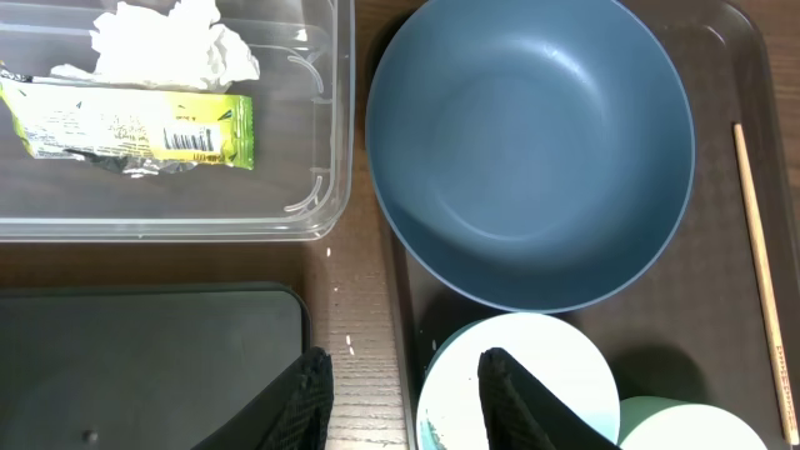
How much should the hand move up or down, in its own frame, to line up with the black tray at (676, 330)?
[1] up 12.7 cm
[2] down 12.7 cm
2
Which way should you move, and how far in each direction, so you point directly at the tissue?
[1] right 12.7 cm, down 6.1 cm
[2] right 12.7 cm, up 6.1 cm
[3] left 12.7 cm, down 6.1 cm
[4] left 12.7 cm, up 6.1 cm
4
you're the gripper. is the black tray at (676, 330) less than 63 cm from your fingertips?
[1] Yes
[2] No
1
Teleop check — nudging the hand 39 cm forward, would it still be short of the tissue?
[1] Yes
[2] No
2
